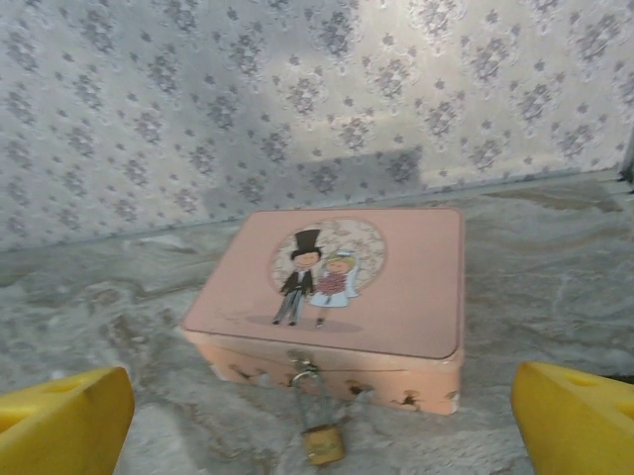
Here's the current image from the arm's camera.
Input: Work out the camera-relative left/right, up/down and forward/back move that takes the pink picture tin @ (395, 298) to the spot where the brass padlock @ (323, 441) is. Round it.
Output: Left: 6 cm / down: 11 cm / back: 1 cm.
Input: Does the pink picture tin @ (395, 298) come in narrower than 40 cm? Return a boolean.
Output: True
